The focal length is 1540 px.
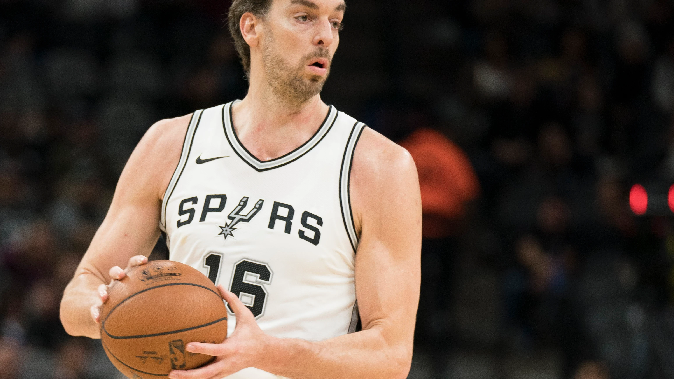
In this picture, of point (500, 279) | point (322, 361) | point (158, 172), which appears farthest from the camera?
point (500, 279)

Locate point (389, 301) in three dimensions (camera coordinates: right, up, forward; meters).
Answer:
(0.19, -0.41, 5.62)

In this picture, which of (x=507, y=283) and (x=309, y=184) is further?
(x=507, y=283)

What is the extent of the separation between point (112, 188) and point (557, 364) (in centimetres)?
550

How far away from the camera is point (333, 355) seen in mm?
5262

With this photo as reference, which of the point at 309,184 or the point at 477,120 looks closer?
the point at 309,184

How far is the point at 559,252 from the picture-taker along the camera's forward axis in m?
15.6

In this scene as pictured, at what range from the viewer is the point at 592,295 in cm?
1536

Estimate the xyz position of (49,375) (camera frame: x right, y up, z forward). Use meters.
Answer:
(-2.75, -1.78, 14.78)

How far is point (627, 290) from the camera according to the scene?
1508cm

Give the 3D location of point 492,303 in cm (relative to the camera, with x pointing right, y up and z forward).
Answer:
(171, -125, 1694)

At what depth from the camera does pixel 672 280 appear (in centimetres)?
1363

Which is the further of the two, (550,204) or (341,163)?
(550,204)

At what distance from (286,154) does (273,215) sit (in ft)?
1.27

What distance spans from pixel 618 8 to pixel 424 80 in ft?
9.39

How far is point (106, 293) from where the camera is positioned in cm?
514

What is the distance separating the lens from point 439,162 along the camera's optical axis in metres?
15.3

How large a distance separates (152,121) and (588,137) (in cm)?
530

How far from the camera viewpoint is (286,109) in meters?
6.21

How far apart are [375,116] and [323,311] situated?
11.1 m

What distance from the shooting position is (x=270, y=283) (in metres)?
5.67

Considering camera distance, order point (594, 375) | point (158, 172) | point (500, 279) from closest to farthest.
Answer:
point (158, 172)
point (594, 375)
point (500, 279)

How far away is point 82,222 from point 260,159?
410 inches
